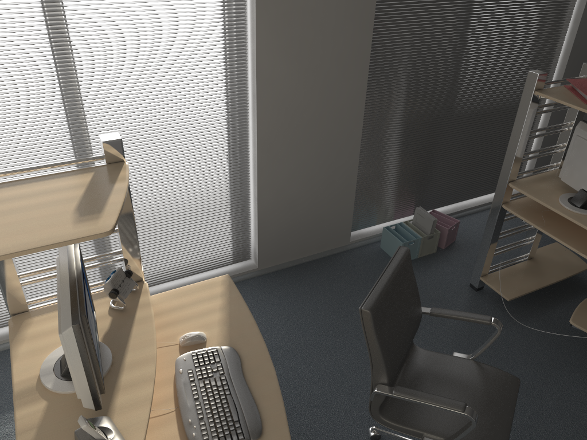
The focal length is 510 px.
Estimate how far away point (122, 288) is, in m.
2.066
